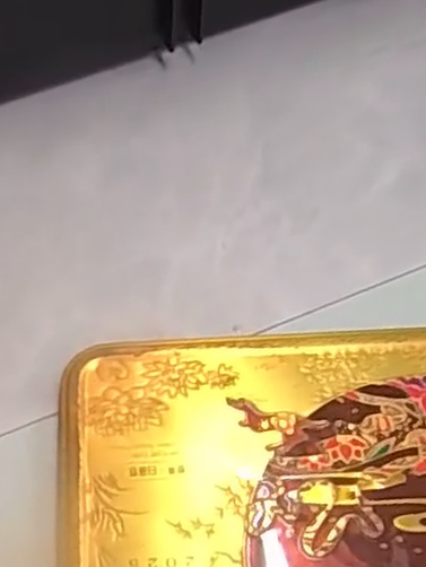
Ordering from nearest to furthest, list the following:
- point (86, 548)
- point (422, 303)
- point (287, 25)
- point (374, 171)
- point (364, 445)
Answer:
point (86, 548), point (364, 445), point (422, 303), point (374, 171), point (287, 25)

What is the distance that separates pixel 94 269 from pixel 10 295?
3.9 centimetres

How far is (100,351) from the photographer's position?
32.7 cm

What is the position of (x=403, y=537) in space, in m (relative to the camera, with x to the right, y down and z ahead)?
(0.069, 0.092, 0.289)

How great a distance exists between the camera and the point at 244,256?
37.5 centimetres

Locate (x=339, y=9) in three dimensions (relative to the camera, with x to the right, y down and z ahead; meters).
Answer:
(0.064, -0.141, 0.465)

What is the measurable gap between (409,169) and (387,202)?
0.072 ft

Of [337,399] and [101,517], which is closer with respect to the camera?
[101,517]

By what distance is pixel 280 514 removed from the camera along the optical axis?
0.292 meters

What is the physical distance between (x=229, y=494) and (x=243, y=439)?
0.023m

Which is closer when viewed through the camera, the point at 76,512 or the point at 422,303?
the point at 76,512

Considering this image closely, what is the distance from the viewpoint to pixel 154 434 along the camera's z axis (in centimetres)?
30.7

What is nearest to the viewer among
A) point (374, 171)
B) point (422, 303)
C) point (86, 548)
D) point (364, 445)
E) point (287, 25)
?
point (86, 548)

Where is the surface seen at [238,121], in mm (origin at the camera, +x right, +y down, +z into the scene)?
(11, -77, 413)

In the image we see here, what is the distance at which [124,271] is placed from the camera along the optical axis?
1.198 ft

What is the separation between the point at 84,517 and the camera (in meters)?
0.287

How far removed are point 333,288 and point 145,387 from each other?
10.1cm

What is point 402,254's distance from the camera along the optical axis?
0.379m

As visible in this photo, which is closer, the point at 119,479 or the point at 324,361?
the point at 119,479

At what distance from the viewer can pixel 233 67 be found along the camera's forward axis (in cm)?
43.7

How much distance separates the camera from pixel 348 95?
1.395 feet

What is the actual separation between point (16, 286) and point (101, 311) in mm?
41

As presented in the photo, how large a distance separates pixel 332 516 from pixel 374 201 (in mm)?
162
